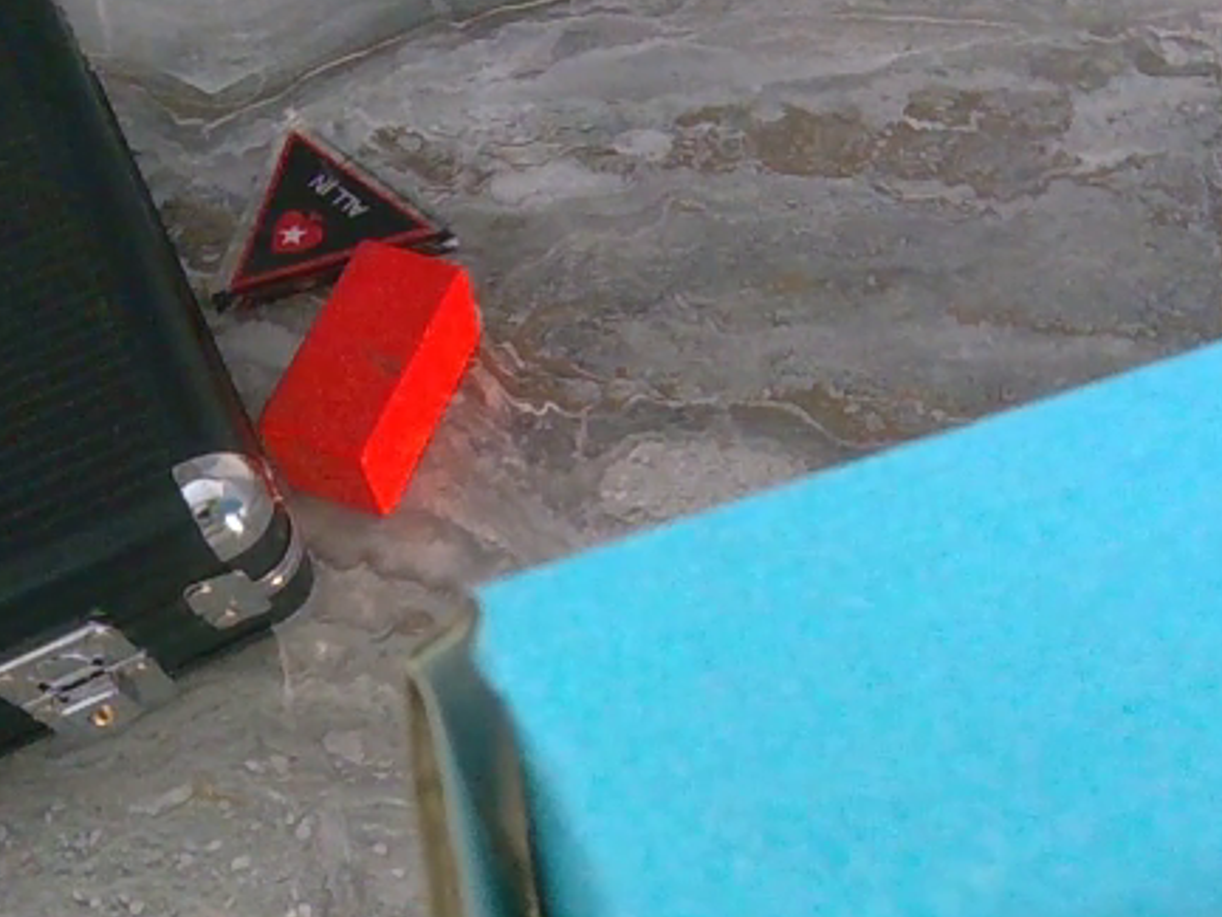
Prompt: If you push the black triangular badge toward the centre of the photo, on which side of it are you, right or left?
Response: left

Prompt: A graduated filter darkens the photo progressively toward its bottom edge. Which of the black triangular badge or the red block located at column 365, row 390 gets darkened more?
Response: the red block

